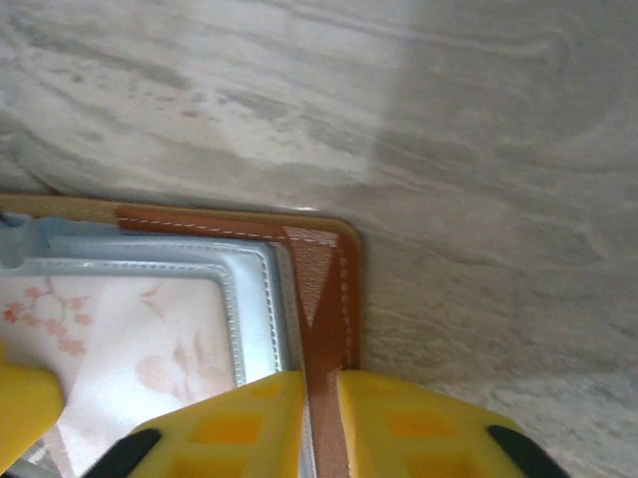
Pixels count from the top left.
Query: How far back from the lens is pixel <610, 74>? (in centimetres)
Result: 5.0 cm
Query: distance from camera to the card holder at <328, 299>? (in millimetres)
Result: 81 mm
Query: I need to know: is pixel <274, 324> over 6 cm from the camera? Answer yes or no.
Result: Yes
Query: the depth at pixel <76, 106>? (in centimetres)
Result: 8.5 cm
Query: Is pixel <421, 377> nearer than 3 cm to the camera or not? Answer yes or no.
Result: No
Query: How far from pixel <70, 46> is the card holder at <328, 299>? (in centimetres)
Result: 7.3 cm
